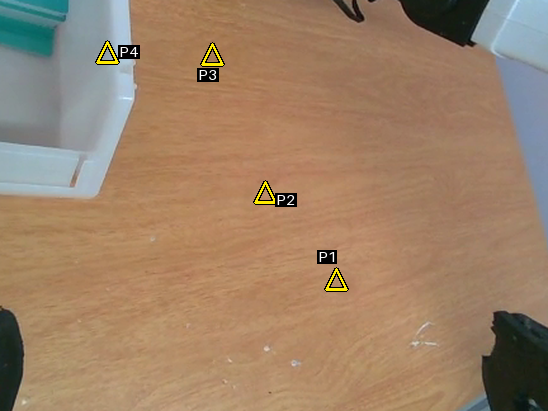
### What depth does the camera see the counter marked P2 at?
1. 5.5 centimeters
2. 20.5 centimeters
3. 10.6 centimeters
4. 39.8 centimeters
4.

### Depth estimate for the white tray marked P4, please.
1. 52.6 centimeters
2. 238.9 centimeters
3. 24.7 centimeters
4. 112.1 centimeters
3.

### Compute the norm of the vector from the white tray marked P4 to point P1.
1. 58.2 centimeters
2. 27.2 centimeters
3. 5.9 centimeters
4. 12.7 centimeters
2.

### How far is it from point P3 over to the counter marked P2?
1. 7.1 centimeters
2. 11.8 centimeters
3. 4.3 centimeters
2.

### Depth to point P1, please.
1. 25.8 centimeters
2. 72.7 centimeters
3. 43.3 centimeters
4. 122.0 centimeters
3.

